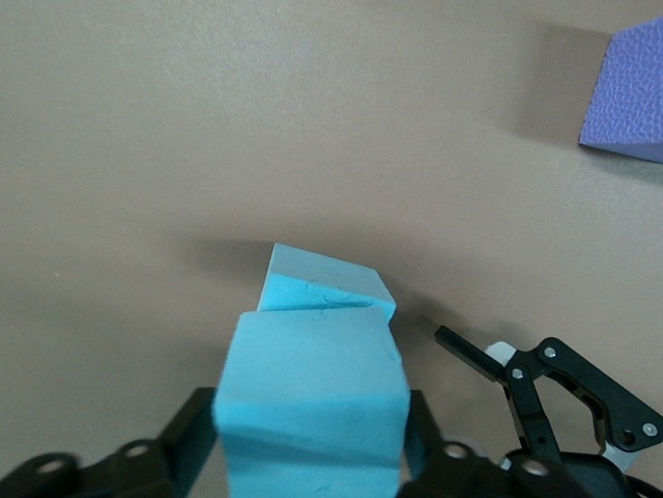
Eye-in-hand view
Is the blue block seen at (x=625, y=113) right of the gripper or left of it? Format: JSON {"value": "right"}
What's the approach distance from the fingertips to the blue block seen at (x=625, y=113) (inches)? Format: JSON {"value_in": 2.0}
